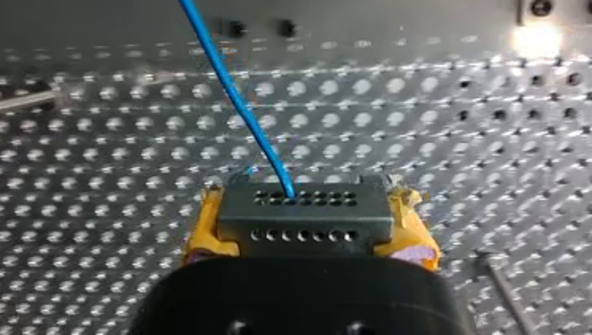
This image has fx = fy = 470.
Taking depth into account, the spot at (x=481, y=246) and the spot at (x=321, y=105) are 14 centimetres apart.
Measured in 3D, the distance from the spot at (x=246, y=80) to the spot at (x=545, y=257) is 22 centimetres.
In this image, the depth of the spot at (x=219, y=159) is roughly 31 centimetres.
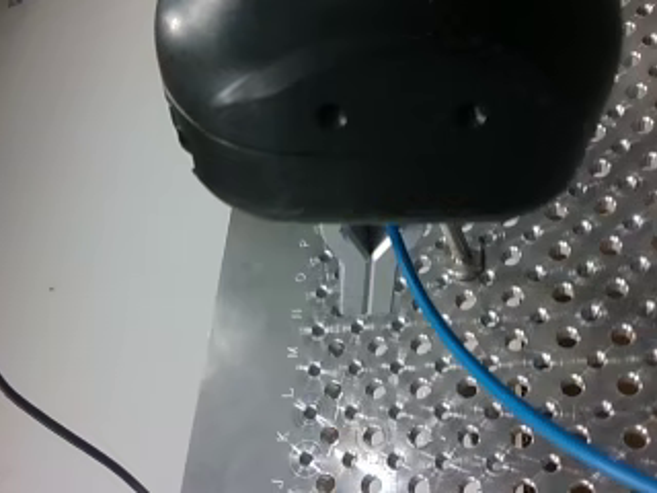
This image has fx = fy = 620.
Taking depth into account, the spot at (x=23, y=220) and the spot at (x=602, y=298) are 156 centimetres apart.
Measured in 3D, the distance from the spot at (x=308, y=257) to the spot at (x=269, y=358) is 6 centimetres.
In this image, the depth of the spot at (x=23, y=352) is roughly 133 centimetres.
